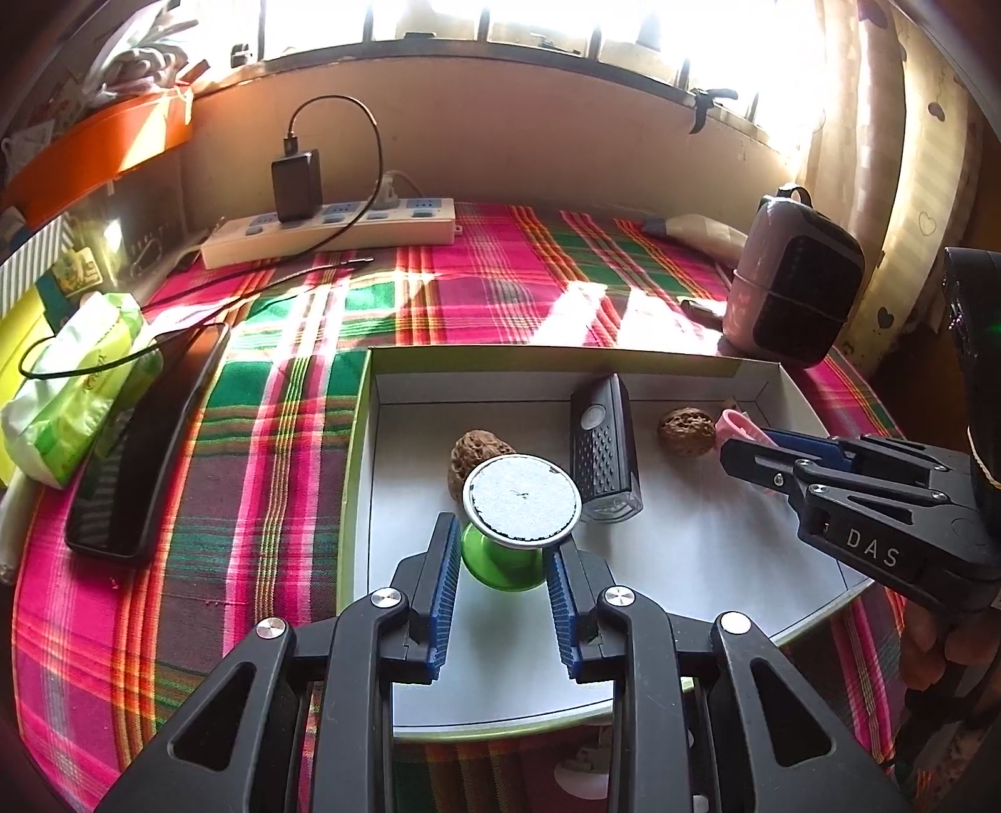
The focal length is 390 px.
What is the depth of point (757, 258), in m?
0.211
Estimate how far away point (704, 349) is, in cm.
25.7
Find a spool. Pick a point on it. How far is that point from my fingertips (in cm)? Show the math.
Where the fingertips would meet: pixel (499, 525), depth ~ 13.1 cm
Spool: pixel (519, 501), depth ~ 10.7 cm
Ahead = object depth - fingertip depth = 10.7 - 13.1 = -2.4 cm
Right of the fingertips ~ 0.6 cm
Down from the fingertips ~ -1.3 cm
Straight-line distance = sqrt(ahead**2 + right**2 + down**2) = sqrt((-2.4)**2 + 0.6**2 + (-1.3)**2) = 2.8 cm
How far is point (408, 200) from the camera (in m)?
0.336
